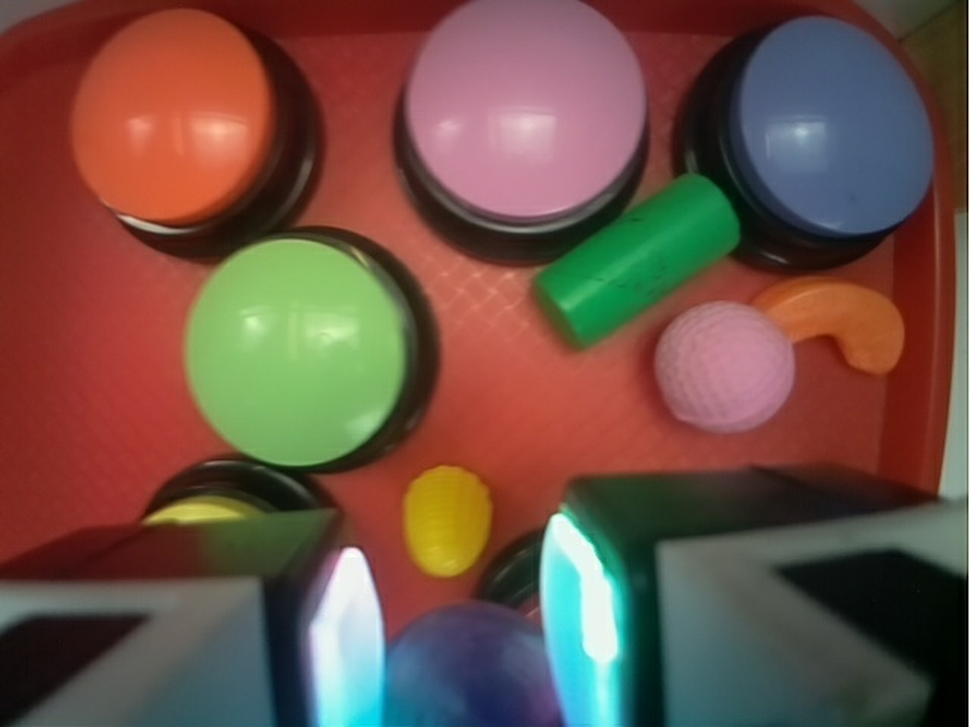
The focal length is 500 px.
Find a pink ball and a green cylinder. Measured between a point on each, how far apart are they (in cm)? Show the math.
Pink ball: pixel (725, 359), depth ≈ 14.7 cm
Green cylinder: pixel (685, 227), depth ≈ 14.8 cm
Gap across the image ≈ 4.1 cm
Depth gap = 14.8 - 14.7 = 0.1 cm
Distance = √(gap across the image² + depth gap²) = √(4.1² + 0.1²) = 4.1 cm
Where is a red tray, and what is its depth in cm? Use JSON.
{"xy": [102, 423], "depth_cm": 19.9}
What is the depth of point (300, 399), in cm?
15.3
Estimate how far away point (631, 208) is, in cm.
17.1
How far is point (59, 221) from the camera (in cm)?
19.3
